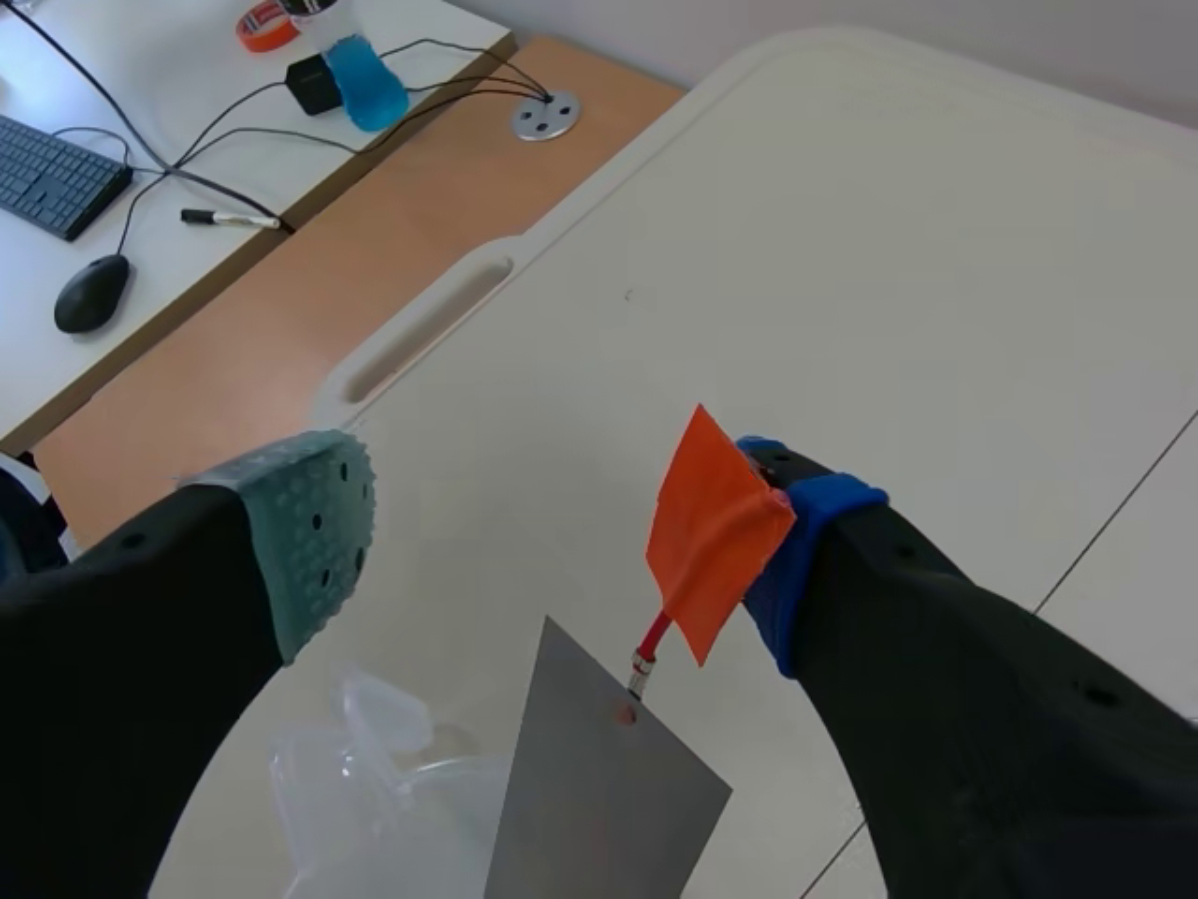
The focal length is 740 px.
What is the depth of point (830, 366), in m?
0.293
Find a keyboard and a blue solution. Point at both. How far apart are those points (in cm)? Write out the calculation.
Keyboard: pixel (57, 182), depth ≈ 88.6 cm
Blue solution: pixel (371, 92), depth ≈ 79.4 cm
Offset in the image plane ≈ 42.3 cm
Depth offset = 88.6 - 79.4 = 9.2 cm
Total distance = √(offset in the image plane² + depth offset²) = √(42.3² + 9.2²) = 43.3 cm
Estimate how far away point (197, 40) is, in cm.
100.7
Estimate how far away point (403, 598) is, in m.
0.287
